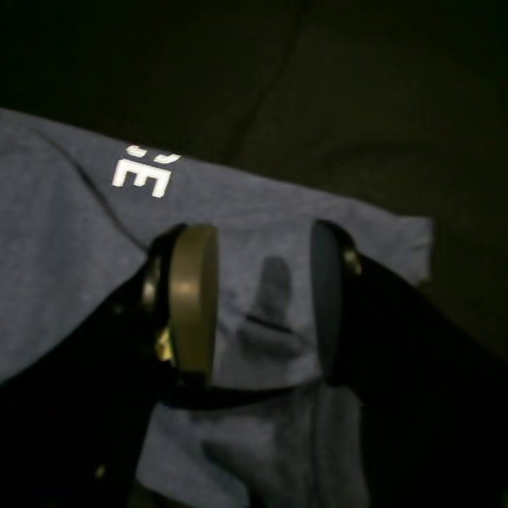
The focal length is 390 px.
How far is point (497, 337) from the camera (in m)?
0.247
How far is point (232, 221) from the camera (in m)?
0.259
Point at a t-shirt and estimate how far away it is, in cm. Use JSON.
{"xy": [20, 246], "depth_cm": 25.7}
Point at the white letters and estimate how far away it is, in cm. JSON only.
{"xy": [143, 173], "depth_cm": 26.5}
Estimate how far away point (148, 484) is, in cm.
22.7
